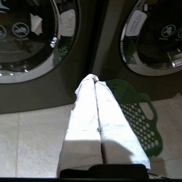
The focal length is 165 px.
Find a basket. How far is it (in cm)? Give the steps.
Location: (139, 118)
Edge pixels: (121, 79), (161, 150)
Apparent size = sqrt((161 - 121)**2 + (150 - 79)**2) = 81 px
True size ~ 35.4 cm
Depth = focal length * true size / apparent size = 165 * 35.4 / 81 = 72.1 cm
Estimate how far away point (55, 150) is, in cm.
89.2
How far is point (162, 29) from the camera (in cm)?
63.6
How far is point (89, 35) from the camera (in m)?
0.64
